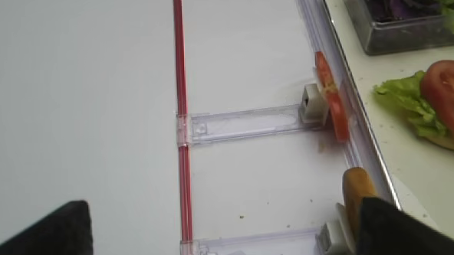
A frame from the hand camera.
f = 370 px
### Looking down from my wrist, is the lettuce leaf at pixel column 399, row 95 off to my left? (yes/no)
No

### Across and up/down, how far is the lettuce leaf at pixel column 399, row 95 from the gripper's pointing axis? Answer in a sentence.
Move 17.8 cm to the right and 2.8 cm down.

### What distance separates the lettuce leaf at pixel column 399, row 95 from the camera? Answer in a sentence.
I'd estimate 37.7 cm.

